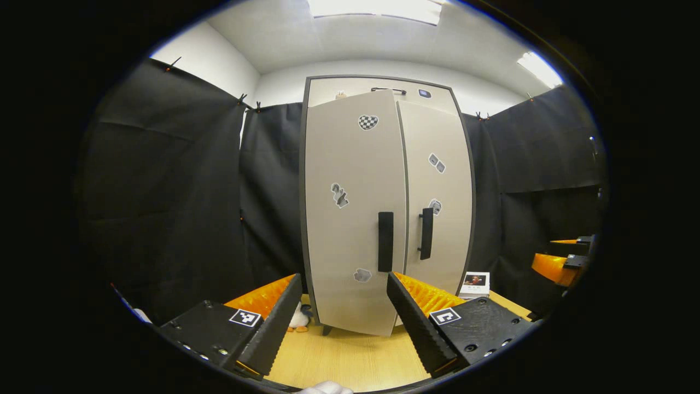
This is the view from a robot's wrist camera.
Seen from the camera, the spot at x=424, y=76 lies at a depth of 1.427 m.
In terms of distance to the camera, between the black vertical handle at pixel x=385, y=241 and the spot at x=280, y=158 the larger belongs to the spot at x=280, y=158.
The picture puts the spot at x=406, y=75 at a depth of 1.457 m.
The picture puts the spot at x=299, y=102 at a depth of 1.079 m.
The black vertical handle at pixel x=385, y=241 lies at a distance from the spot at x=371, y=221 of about 0.062 m.
